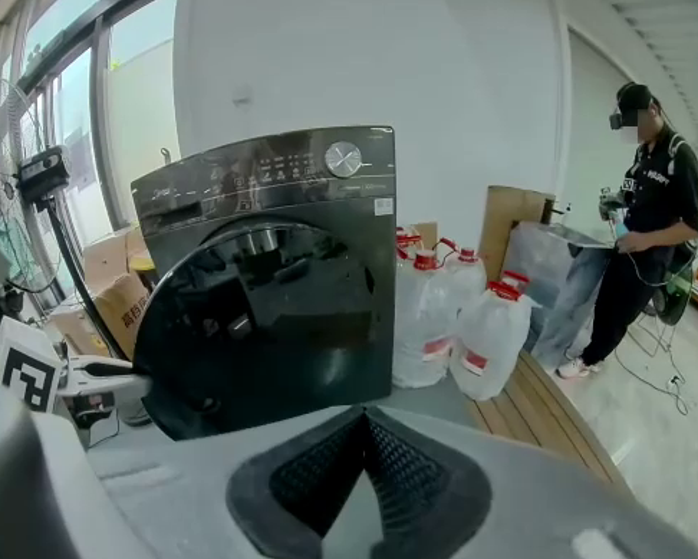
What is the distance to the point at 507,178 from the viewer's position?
3.552 feet

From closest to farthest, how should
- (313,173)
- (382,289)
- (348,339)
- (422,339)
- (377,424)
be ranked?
(377,424)
(313,173)
(382,289)
(348,339)
(422,339)

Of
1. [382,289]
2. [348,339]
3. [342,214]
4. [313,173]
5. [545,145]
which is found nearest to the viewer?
[313,173]

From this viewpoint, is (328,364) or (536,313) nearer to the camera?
(328,364)

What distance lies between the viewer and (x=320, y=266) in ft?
1.524

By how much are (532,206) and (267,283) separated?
159.9cm

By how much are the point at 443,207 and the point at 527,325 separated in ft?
2.614

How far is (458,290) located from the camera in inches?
32.16

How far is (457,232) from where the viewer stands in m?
1.224

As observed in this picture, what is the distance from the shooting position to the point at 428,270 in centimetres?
62.9

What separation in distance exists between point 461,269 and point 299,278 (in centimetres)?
74.4

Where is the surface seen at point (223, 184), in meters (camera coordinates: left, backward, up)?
(0.238, -0.373, 0.182)

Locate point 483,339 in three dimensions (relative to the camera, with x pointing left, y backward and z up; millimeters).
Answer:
(-474, -661, -208)

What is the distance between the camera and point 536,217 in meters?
1.143

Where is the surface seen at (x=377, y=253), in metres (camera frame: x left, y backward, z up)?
(-0.060, -0.466, 0.057)

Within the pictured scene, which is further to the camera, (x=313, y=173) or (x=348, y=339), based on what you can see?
(x=348, y=339)

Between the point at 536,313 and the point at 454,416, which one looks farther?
the point at 536,313

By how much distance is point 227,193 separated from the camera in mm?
380

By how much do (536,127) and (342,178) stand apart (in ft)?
4.890

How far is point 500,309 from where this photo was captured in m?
0.625

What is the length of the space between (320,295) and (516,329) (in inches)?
25.53

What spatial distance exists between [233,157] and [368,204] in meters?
0.269

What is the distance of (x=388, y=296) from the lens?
1.711 ft
